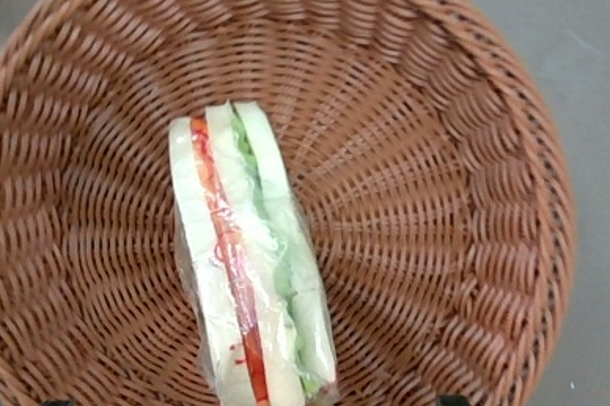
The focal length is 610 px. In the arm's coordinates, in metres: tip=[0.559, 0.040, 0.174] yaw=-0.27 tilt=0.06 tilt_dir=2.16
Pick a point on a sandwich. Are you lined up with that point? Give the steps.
Sandwich: pixel (249, 266)
Spot straight below the gripper: (273, 298)
Offset right in the picture ~ -0.011 m
Offset up in the picture ~ 0.009 m
Picture right, in the arm's axes = (cos(yaw), sin(yaw)) = (cos(-0.27), sin(-0.27)) = (0.964, -0.267)
Picture up, in the arm's axes = (-sin(yaw), cos(yaw)) = (0.267, 0.964)
Move = offset right * picture right + offset up * picture up = -0.011 * (0.964, -0.267) + 0.009 * (0.267, 0.964) = (-0.008, 0.012) m
Goal = tip + move = (0.559, 0.040) + (-0.008, 0.012) = (0.551, 0.052) m
Length of the move = sqrt((-0.008)**2 + 0.012**2) = 0.014 m
Lined up (within 0.02 m)? 0.014 < 0.02, so yes
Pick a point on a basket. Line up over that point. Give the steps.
Basket: pixel (450, 175)
Spot straight below the gripper: (273, 298)
Offset right in the picture ~ 0.085 m
Offset up in the picture ~ 0.037 m
Picture right, in the arm's axes = (cos(yaw), sin(yaw)) = (cos(-0.27), sin(-0.27)) = (0.964, -0.267)
Picture up, in the arm's axes = (-sin(yaw), cos(yaw)) = (0.267, 0.964)
Move = offset right * picture right + offset up * picture up = 0.085 * (0.964, -0.267) + 0.037 * (0.267, 0.964) = (0.092, 0.013) m
Goal = tip + move = (0.559, 0.040) + (0.092, 0.013) = (0.651, 0.053) m
Length of the move = sqrt(0.092**2 + 0.013**2) = 0.093 m
Lined up before moving (within 0.02 m)? 0.093 >= 0.02, so no
